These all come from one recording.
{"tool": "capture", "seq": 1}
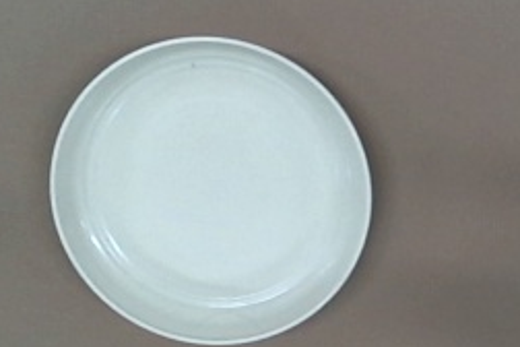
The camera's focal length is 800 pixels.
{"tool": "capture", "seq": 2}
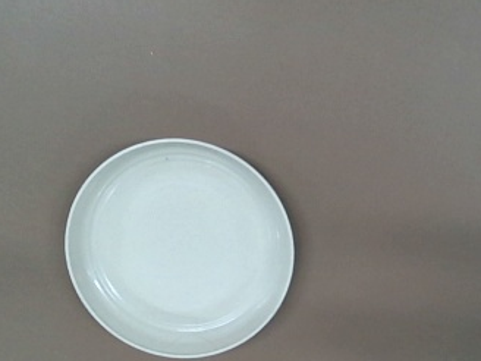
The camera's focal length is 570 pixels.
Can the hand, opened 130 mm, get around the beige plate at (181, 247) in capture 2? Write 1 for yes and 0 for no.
0
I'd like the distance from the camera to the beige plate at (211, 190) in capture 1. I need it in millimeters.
Approximately 515 mm
